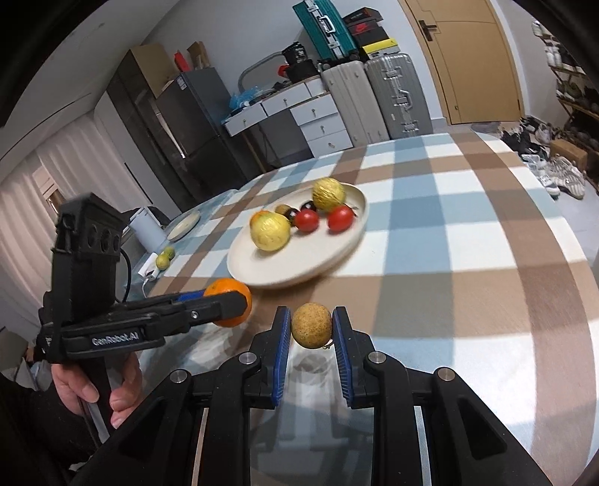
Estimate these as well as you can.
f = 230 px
Going straight from the small brown fruit at <311, 326> to the surface at <257, 278> covers 18 cm.
The camera is separated from the small brown fruit at <311, 326> by 12 cm.
In camera coordinates, the surface at <437, 307> has a depth of 16 cm.
The estimated depth of the surface at <153, 277> from the camera is 72 cm.
Comparing the surface at <146, 366> and the surface at <436, 234>, the more distant object is the surface at <146, 366>.
Of the surface at <290, 74> and the surface at <257, 278>, nearest the camera position is the surface at <257, 278>.
